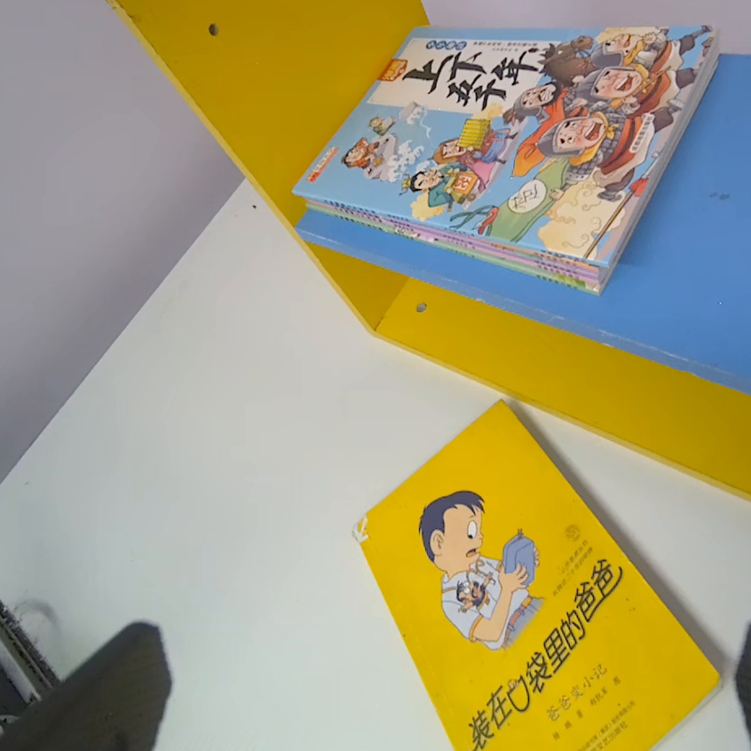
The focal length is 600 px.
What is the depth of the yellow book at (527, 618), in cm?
35.9
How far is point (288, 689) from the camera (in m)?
0.407
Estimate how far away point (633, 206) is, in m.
0.308
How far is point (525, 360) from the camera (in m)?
0.472
